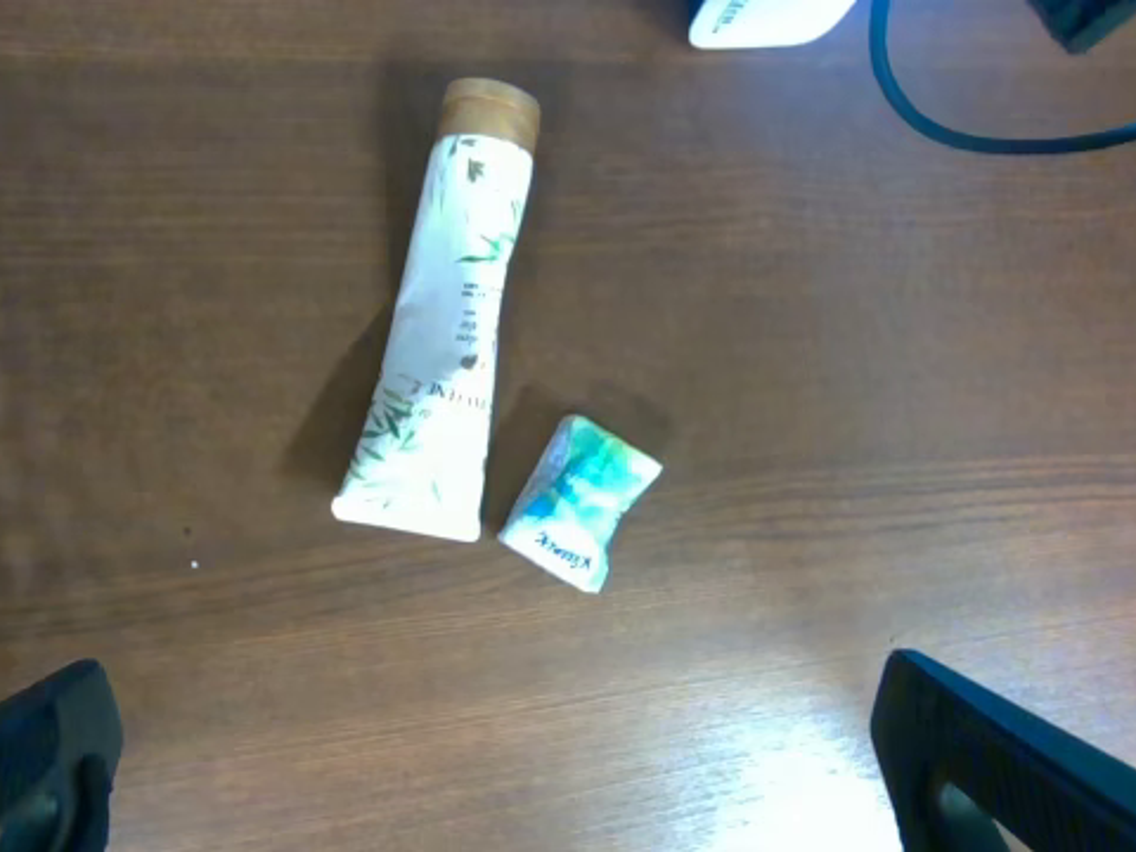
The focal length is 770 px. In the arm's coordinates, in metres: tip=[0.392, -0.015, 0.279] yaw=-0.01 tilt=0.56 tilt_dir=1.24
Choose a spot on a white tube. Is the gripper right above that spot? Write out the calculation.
White tube: pixel (412, 488)
Going straight down, the gripper lands at: (383, 538)
Error right in the image ~ 0.011 m
Error up in the image ~ 0.025 m
Image right, in the arm's axes = (cos(yaw), sin(yaw)) = (cos(-0.01), sin(-0.01)) = (1.000, -0.010)
Image up, in the arm's axes = (-sin(yaw), cos(yaw)) = (0.010, 1.000)
Move = error right * image right + error up * image up = 0.011 * (1.000, -0.010) + 0.025 * (0.010, 1.000) = (0.011, 0.025) m
Target = tip + move = (0.392, -0.015) + (0.011, 0.025) = (0.403, 0.010) m
Distance to move = sqrt(0.011**2 + 0.025**2) = 0.027 m
Lined up (within 0.02 m)? 0.027 >= 0.02, so no
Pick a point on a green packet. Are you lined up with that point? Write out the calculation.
Green packet: pixel (590, 476)
Going straight down, the gripper lands at: (383, 538)
Error right in the image ~ 0.094 m
Error up in the image ~ 0.032 m
Image right, in the arm's axes = (cos(yaw), sin(yaw)) = (cos(-0.01), sin(-0.01)) = (1.000, -0.010)
Image up, in the arm's axes = (-sin(yaw), cos(yaw)) = (0.010, 1.000)
Move = error right * image right + error up * image up = 0.094 * (1.000, -0.010) + 0.032 * (0.010, 1.000) = (0.094, 0.031) m
Target = tip + move = (0.392, -0.015) + (0.094, 0.031) = (0.486, 0.016) m
Distance to move = sqrt(0.094**2 + 0.031**2) = 0.099 m
Lined up (within 0.02 m)? 0.099 >= 0.02, so no
